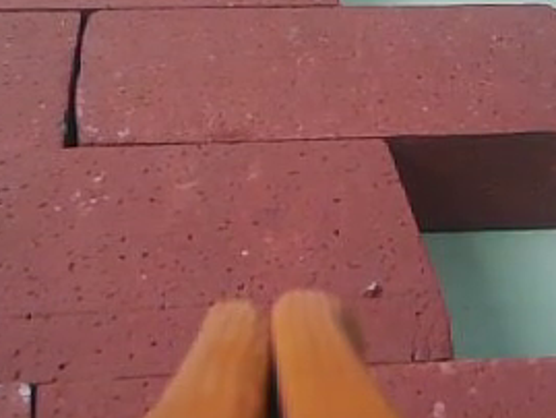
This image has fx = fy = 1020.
Tell me: the point at (278, 348) or the point at (399, 354), which is nearer the camera?
Answer:
point at (278, 348)
At what distance from the camera does the point at (151, 319) appear (mm)? Number only.
Answer:
322
Tell me: the point at (532, 294) or the point at (195, 274), which is nearer the camera?
Answer:
point at (195, 274)
